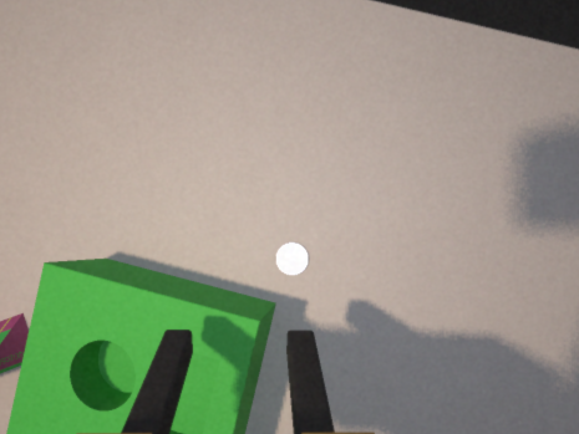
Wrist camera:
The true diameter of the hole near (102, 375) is 38 mm.
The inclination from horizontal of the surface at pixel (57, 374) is 0°.
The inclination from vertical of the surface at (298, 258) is 90°.
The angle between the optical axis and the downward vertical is 7°.
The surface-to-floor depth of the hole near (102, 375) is 25 mm.
